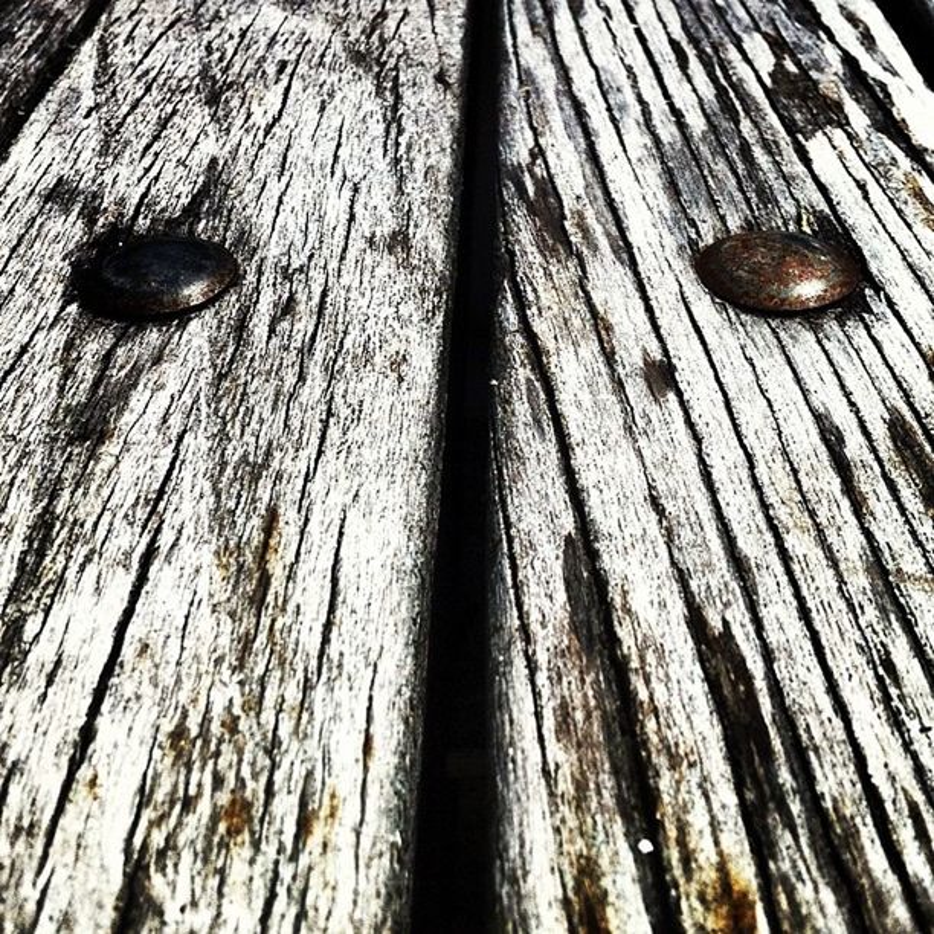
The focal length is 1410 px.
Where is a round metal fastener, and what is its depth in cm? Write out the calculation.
Position in the image: (777, 272)
Edges: (695, 266), (861, 276)
Size in pixels = sqrt((861 - 695)^2 + (276 - 266)^2) = 166 px
True size ≈ 2.2 cm
Depth = focal length * true size / size in pixels = 1410 * 2.2 / 166 = 18.7 cm
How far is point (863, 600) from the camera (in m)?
0.151
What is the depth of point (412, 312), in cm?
18.4
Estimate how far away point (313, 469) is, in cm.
16.3
